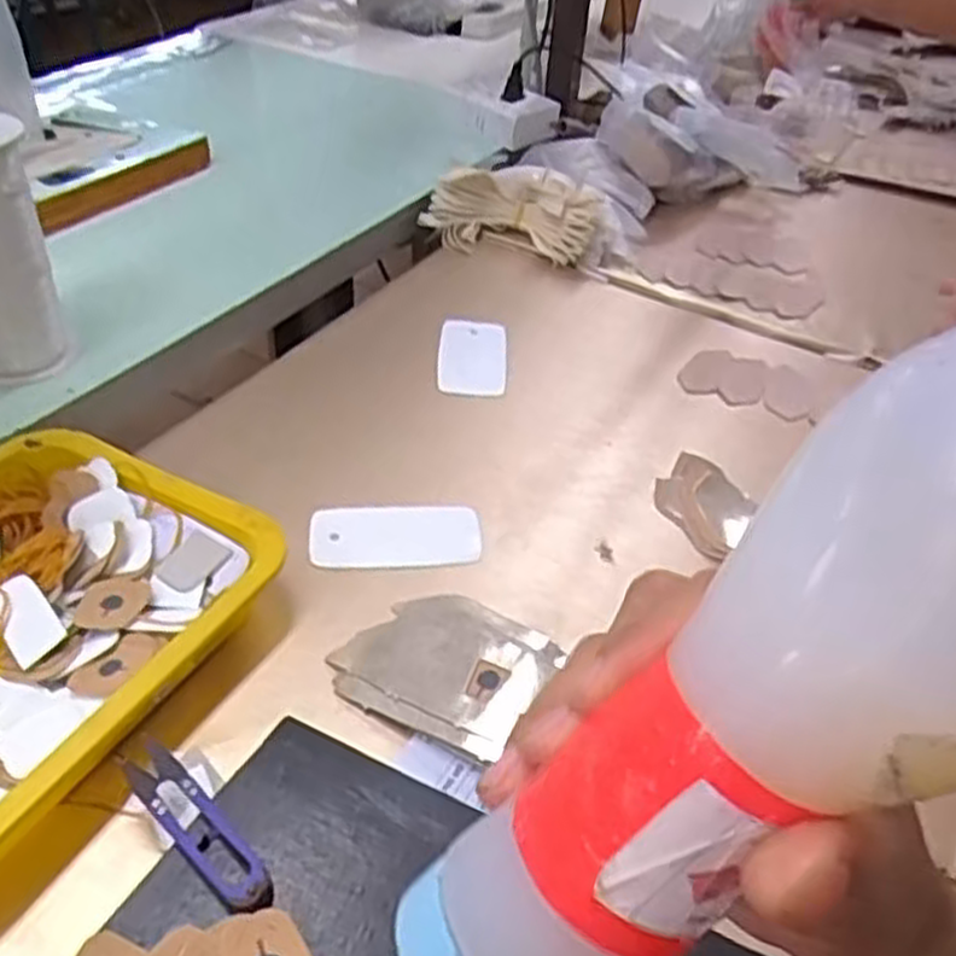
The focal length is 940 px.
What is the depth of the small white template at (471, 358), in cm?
73.7
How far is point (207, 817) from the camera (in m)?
0.392
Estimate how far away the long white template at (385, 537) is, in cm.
57.6
